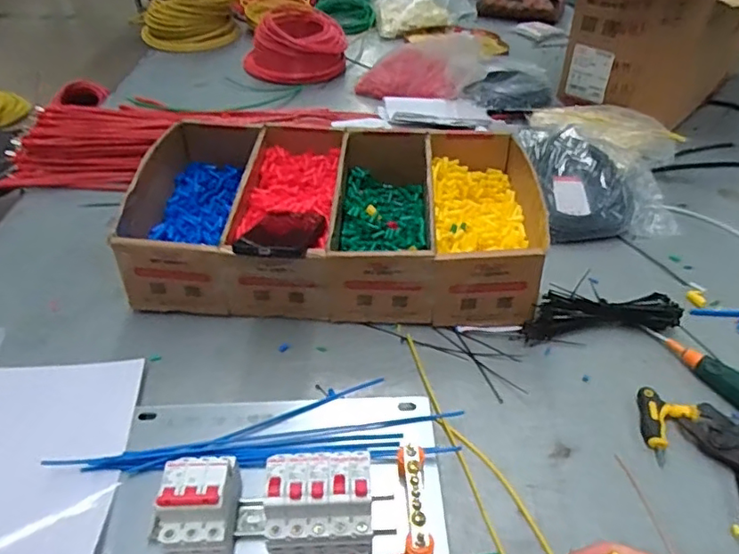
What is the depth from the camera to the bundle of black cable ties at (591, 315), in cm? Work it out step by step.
Opposite edges: (522, 326), (684, 311)
Actual size parallel to the image plane ≈ 20.0 cm
Size in the image = √((684 − 522)² + (326 − 311)²) = 163 px
Focal length ≈ 580 px
Depth = focal length × actual size / size in the image = 580 × 20.0 / 163 = 71.2 cm
